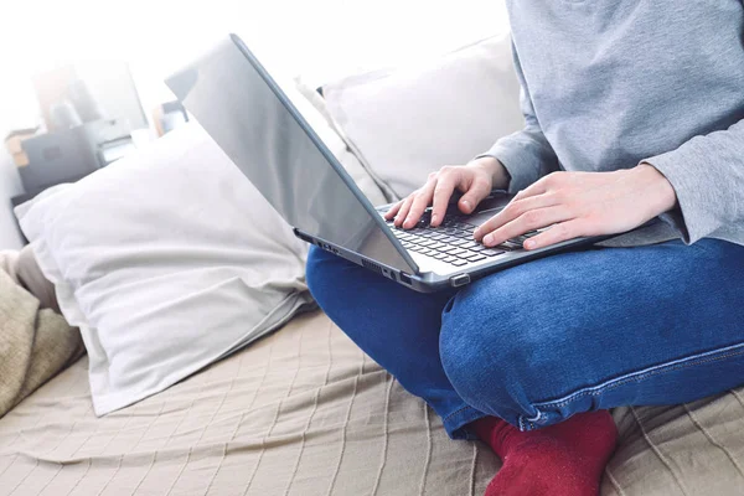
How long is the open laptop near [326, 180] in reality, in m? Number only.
0.33

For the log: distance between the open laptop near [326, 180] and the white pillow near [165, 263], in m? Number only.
0.70

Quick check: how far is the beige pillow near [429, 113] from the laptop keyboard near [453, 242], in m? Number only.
0.69

